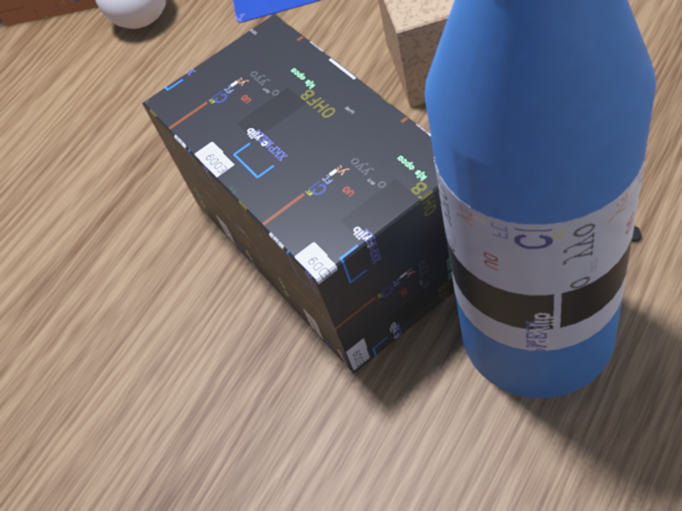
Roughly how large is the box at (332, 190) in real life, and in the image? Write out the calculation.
Real size ≈ 14.0 cm
Endpoints: (209, 57), (438, 304)
Size in pixels = sqrt((438 - 209)^2 + (304 - 57)^2) = 337 px
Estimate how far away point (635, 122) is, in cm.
21.1
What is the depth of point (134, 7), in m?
0.47
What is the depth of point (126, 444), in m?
0.35
